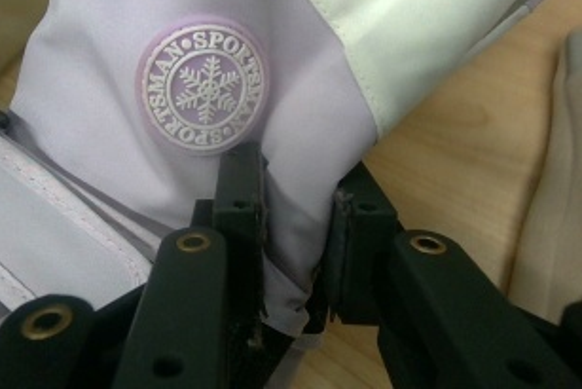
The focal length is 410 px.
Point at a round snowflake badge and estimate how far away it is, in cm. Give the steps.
Pixel: (201, 88)
Endpoints: (171, 34), (238, 140)
Apparent size = sqrt((238 - 171)^2 + (140 - 34)^2) = 125 px
Real size ≈ 2.6 cm
Depth = focal length * real size / apparent size = 410 * 2.6 / 125 = 8.5 cm
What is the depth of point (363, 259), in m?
0.079
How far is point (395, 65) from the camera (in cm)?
8.1
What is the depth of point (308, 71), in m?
0.085
